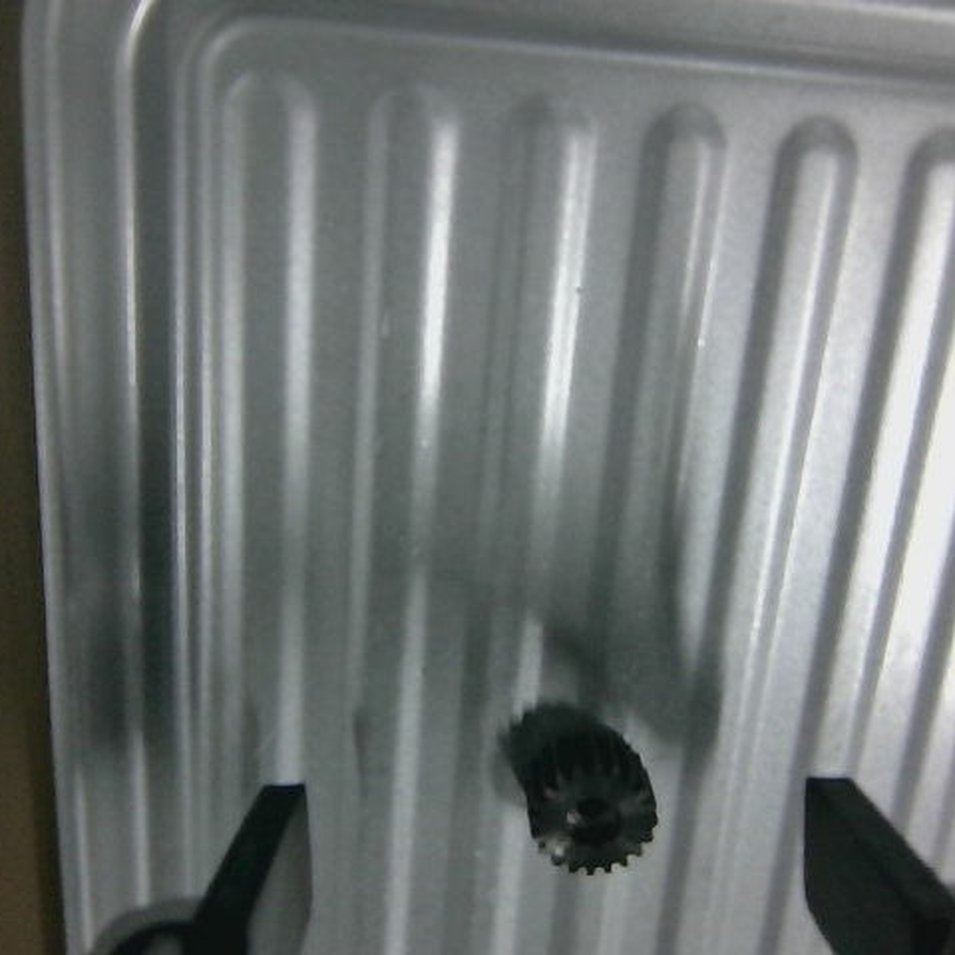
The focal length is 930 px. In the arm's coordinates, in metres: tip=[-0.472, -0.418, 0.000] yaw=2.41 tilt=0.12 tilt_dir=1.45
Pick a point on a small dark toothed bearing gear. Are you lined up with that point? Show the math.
Small dark toothed bearing gear: at (587, 786)
Going straight down, the gripper lands at: (551, 810)
Offset right in the image ≈ 0.005 m
Offset up in the image ≈ 0.008 m
Image right, in the arm's axes = (cos(yaw), sin(yaw)) = (cos(2.41), sin(2.41)) = (-0.744, 0.668)
Image up, in the arm's axes = (-sin(yaw), cos(yaw)) = (-0.668, -0.744)
Move = offset right · image right + offset up · image up = 0.005 · (-0.744, 0.668) + 0.008 · (-0.668, -0.744) = (-0.009, -0.003) m
Goal = tip + move = (-0.472, -0.418) + (-0.009, -0.003) = (-0.481, -0.421) m
Length of the move = √((-0.009)² + (-0.003)²) = 0.009 m
Lined up (within 0.02 m)? 0.009 < 0.02, so yes
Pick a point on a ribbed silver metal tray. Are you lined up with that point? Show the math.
Ribbed silver metal tray: at (645, 373)
Going straight down, the gripper lands at: (551, 810)
Offset right in the image ≈ 0.015 m
Offset up in the image ≈ 0.076 m
Image right, in the arm's axes = (cos(yaw), sin(yaw)) = (cos(2.41), sin(2.41)) = (-0.744, 0.668)
Image up, in the arm's axes = (-sin(yaw), cos(yaw)) = (-0.668, -0.744)
Move = offset right · image right + offset up · image up = 0.015 · (-0.744, 0.668) + 0.076 · (-0.668, -0.744) = (-0.062, -0.047) m
Goal = tip + move = (-0.472, -0.418) + (-0.062, -0.047) = (-0.534, -0.465) m
Length of the move = √((-0.062)² + (-0.047)²) = 0.078 m
Lined up (within 0.02 m)? 0.078 ≥ 0.02, so no
